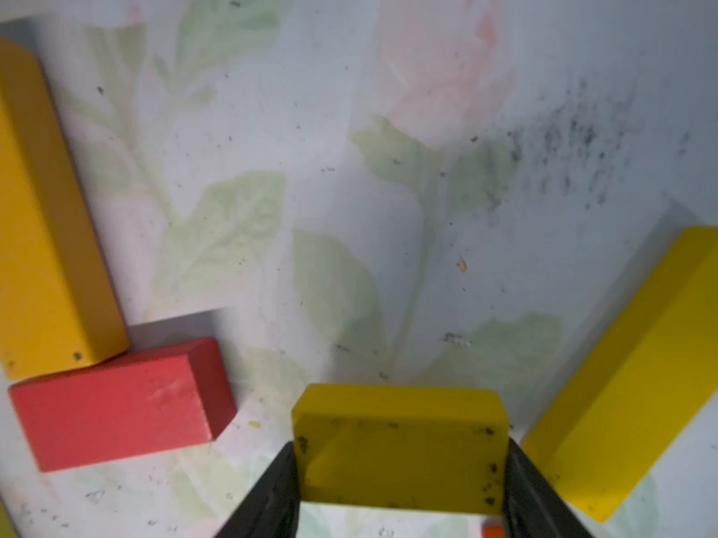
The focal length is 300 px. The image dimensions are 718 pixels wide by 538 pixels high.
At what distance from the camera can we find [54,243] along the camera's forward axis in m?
0.098

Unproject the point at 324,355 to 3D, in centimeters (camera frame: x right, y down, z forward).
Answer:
(-1.2, 2.8, 10.7)

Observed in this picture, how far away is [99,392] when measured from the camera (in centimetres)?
10.4

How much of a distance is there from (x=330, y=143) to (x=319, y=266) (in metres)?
0.037

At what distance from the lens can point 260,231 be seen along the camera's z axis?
0.340ft

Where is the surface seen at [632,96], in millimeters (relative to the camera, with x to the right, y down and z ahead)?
(84, -49, 86)

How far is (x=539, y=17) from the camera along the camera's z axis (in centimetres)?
8.5

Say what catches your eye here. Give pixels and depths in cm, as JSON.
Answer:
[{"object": "long yellow bar", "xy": [663, 368], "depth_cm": 8.2}, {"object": "short yellow block", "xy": [398, 420], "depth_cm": 8.0}]

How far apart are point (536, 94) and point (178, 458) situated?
6.73 inches

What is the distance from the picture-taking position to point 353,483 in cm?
8.4

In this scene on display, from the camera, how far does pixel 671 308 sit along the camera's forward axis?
0.080m

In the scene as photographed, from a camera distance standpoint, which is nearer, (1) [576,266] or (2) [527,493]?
(2) [527,493]

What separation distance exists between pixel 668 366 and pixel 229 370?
14.2 centimetres

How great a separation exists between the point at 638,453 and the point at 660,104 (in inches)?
4.01

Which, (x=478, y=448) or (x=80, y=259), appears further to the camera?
(x=80, y=259)

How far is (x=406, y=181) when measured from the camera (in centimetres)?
9.6

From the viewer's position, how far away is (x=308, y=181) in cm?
10.0
